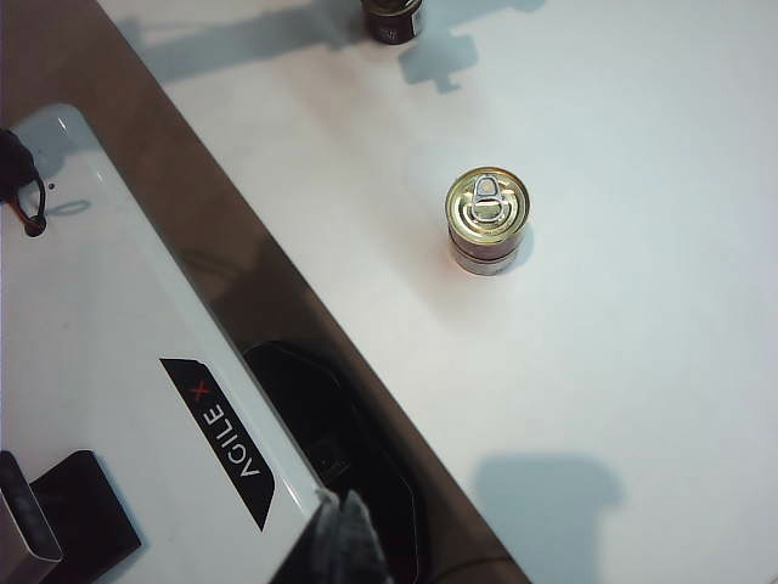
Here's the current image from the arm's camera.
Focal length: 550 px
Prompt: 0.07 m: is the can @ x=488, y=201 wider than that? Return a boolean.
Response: False

